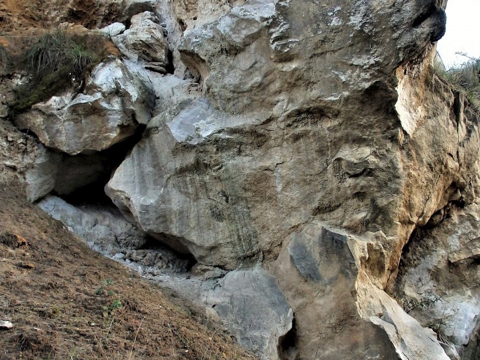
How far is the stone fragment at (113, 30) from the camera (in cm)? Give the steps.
Opposite edges: (103, 34), (125, 24)
True span ≈ 24.9 cm
Apparent span = √((125 − 103)² + (34 − 24)²) = 24 px
Focal length ≈ 560 px
Distance from the camera = focal length × true span / apparent span = 560 × 24.9 / 24 = 581.0 cm
